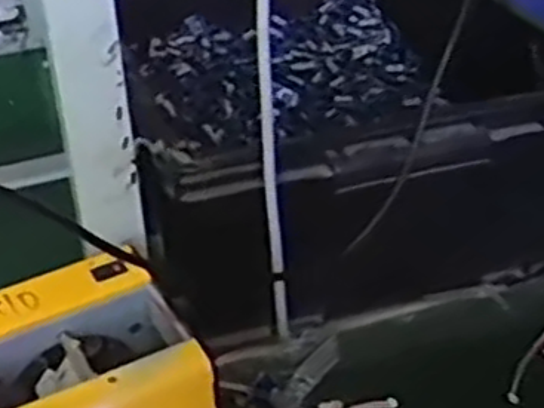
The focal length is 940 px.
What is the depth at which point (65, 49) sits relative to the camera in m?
0.55

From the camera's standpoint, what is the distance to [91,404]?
0.49 metres

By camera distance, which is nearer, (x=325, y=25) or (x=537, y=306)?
(x=537, y=306)

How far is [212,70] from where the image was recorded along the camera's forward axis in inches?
41.42

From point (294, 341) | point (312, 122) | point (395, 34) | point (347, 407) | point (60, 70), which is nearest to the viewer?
point (60, 70)

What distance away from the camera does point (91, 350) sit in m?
0.58

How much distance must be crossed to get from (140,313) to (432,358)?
238mm

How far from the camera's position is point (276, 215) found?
653 mm

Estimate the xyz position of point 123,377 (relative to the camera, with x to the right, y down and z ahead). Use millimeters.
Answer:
(-80, 93, 505)

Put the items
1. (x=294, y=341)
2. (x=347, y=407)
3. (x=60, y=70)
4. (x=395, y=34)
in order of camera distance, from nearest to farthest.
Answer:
(x=60, y=70)
(x=347, y=407)
(x=294, y=341)
(x=395, y=34)

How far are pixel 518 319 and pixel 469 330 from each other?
0.04 meters

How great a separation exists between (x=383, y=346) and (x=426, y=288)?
0.10m

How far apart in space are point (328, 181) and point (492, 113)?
0.14 m

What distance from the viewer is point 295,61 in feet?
3.55

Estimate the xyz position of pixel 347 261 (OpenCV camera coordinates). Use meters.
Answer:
(0.056, 0.043, 0.706)

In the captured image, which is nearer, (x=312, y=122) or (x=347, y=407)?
(x=347, y=407)

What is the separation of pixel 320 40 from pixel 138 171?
0.54 m

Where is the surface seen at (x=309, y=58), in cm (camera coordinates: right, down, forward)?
(4.3, -16.9, 108.7)

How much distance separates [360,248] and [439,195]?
71mm

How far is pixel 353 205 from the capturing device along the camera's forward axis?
670mm

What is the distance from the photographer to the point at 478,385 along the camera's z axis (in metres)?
0.69

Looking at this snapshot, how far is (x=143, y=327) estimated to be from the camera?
587 mm

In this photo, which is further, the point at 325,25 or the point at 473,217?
the point at 325,25
